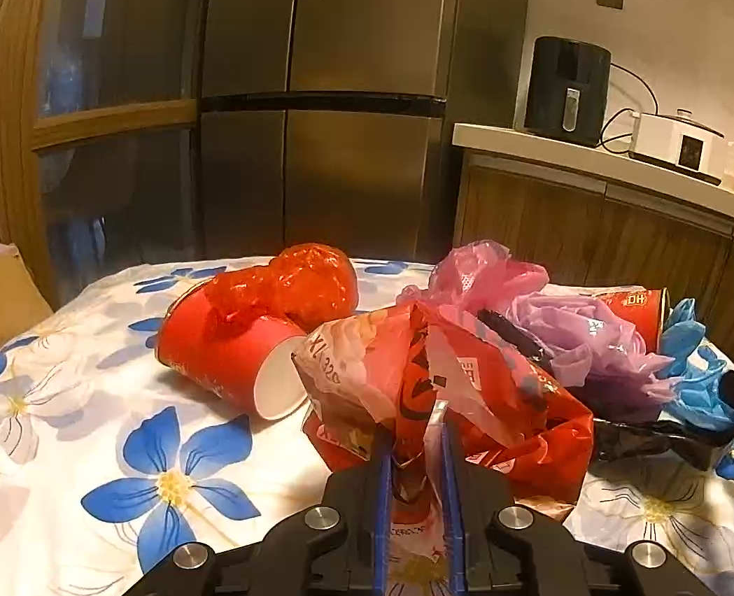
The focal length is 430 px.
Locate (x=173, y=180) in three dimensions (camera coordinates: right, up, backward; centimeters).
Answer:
(-60.0, 36.4, -120.4)

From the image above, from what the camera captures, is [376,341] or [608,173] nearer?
[376,341]

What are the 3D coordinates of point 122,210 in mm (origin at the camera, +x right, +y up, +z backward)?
(-700, 255, -1072)

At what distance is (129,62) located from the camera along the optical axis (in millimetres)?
928

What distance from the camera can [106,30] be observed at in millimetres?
822

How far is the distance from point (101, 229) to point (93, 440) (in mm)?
1060

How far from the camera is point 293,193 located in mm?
1008

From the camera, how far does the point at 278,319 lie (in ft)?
0.780

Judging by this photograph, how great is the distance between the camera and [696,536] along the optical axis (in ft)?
0.504

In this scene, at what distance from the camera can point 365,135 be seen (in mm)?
863

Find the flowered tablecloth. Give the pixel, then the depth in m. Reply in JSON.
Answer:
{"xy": [71, 469], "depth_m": 0.172}

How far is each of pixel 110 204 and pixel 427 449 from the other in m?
1.222

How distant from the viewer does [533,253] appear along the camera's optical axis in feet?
2.945

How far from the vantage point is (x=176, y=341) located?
9.29 inches

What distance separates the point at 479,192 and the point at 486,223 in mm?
71

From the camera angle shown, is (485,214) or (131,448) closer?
(131,448)

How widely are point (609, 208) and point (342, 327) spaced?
0.839 meters

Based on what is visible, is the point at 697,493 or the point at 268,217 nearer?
the point at 697,493

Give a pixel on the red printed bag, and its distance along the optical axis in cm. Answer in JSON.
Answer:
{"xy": [441, 406], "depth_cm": 11.0}
